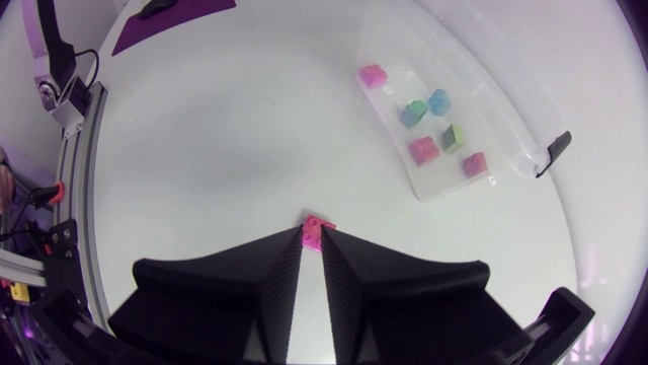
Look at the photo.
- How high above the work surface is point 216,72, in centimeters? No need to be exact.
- It's 0 centimeters up.
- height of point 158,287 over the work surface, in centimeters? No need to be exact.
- It's 20 centimeters up.
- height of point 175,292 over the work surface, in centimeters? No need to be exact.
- It's 20 centimeters up.
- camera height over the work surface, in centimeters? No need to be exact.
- The camera is at 25 centimeters.
